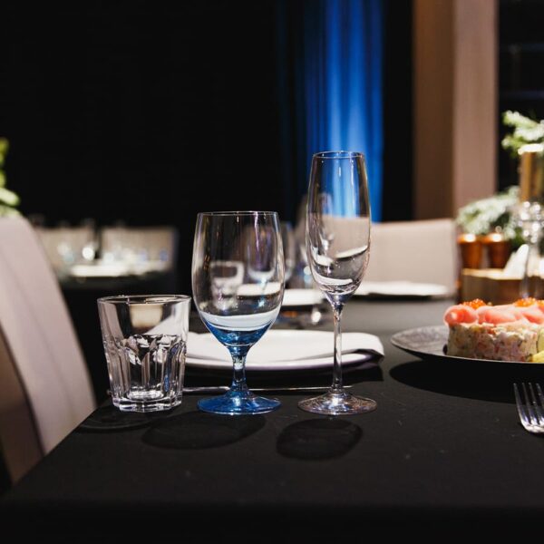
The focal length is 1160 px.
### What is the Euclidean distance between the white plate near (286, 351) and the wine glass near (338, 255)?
7.5 in

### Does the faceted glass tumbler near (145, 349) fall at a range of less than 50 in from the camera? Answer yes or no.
yes

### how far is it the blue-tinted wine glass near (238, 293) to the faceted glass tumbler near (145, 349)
3.5 in

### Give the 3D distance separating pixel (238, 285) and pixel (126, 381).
4.8 in

